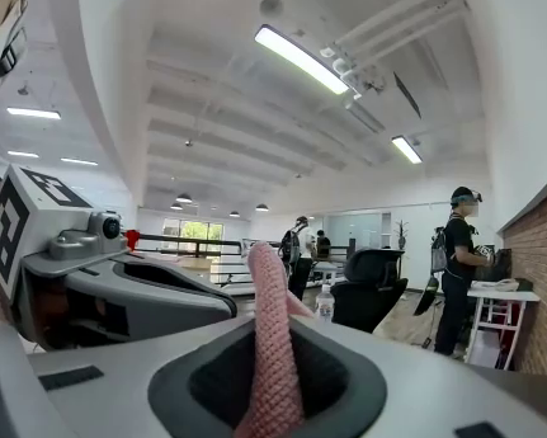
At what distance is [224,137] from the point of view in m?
4.33

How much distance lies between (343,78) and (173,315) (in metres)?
2.37

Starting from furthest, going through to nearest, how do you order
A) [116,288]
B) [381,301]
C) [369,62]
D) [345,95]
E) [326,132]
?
[326,132]
[345,95]
[369,62]
[381,301]
[116,288]

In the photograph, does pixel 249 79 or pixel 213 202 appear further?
pixel 213 202

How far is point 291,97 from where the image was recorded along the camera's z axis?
2.87m

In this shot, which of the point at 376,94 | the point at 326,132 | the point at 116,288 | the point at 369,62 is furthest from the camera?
the point at 326,132

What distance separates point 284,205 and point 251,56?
432.6 centimetres

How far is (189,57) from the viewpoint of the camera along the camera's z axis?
189.8 centimetres

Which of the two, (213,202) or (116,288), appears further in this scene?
(213,202)

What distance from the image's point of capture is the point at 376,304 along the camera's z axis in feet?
2.68

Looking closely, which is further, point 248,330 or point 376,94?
point 376,94

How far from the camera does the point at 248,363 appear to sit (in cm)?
7.6

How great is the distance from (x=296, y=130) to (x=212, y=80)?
7.203 ft

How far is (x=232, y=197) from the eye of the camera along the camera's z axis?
5.85 metres

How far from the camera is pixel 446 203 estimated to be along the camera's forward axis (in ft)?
11.89

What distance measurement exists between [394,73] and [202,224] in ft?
18.35

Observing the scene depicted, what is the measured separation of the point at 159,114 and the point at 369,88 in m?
3.81

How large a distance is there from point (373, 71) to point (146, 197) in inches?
247.47

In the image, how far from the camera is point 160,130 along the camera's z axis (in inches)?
140.96

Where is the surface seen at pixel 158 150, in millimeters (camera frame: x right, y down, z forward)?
(-3047, -1813, 4444)

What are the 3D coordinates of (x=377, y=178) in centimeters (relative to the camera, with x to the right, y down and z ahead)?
(299.5, -117.3, 504.7)

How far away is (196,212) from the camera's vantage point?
5631 mm

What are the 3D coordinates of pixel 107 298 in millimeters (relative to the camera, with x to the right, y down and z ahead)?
(-76, 36, 67)
